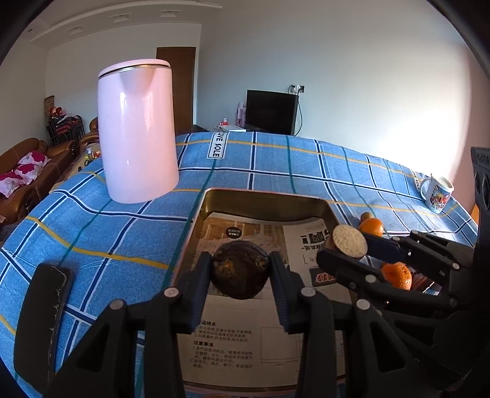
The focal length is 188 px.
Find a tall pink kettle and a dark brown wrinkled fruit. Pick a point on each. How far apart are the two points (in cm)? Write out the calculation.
Tall pink kettle: at (137, 131), depth: about 21.3 cm
Dark brown wrinkled fruit: at (239, 269), depth: about 10.2 cm
Gap in the image plane: about 19.9 cm
Depth gap = 21.3 - 10.2 = 11.1 cm
Total distance = sqrt(gap in the image plane^2 + depth gap^2) = sqrt(19.9^2 + 11.1^2) = 22.8 cm
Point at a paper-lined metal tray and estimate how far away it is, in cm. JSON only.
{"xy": [263, 198], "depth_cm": 22.2}
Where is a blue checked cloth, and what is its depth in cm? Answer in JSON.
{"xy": [92, 233], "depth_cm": 19.5}
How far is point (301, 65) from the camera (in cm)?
131.0
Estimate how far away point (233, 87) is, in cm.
237.8
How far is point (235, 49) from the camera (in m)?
2.023
